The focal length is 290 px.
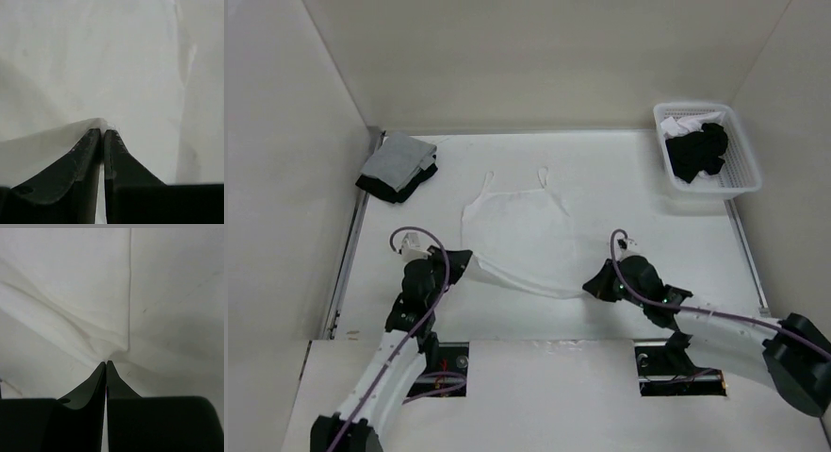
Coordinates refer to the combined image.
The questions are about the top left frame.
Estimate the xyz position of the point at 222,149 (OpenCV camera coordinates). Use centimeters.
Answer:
(24.3, 8.2, 64.6)

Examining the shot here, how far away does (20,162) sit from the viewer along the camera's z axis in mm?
211

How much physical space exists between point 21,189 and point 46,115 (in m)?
0.16

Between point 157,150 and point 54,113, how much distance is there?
0.19 metres

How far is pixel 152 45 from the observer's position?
378 millimetres

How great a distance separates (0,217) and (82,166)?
60 mm

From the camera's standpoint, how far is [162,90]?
0.40 m

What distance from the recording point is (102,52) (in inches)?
11.42

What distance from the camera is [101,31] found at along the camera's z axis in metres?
0.29

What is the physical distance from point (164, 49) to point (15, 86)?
9.98 inches

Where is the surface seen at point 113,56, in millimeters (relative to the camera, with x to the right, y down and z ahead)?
(2, -58, 306)

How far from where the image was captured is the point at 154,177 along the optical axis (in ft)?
0.27

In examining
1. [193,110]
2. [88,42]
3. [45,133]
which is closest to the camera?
[45,133]

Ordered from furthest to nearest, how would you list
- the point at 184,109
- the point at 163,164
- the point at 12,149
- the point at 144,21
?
the point at 184,109 → the point at 163,164 → the point at 144,21 → the point at 12,149

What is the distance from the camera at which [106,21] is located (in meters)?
0.30

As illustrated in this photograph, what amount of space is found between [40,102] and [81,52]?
2.58 inches

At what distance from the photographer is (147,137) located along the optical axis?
36.8 centimetres

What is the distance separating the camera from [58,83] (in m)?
0.24

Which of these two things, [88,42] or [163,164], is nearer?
[88,42]

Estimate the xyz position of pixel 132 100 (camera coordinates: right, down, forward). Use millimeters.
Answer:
(24, -13, 338)

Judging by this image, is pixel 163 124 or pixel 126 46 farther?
pixel 163 124

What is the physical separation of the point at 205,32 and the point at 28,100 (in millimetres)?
441

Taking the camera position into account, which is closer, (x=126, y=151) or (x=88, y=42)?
(x=126, y=151)
